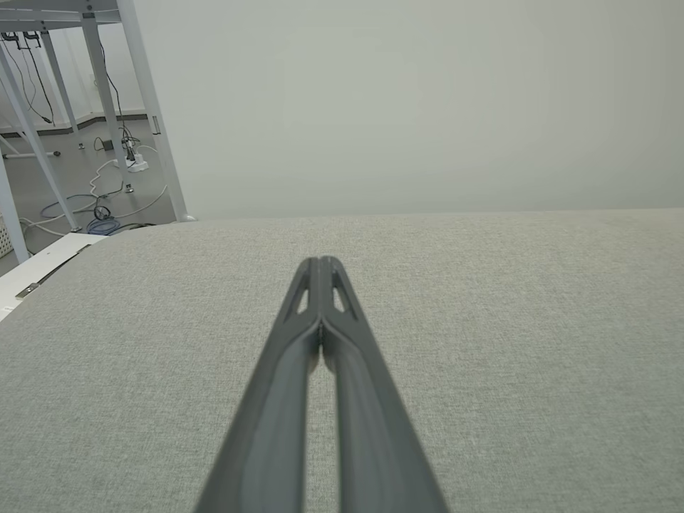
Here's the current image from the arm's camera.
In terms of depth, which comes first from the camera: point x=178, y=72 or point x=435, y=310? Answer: point x=435, y=310
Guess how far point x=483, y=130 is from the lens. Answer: 0.65 m
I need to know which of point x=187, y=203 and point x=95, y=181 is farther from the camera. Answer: point x=95, y=181
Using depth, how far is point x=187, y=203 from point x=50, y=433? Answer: 0.59 m
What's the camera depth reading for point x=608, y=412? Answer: 0.24 m
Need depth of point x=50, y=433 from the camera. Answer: 0.22 m
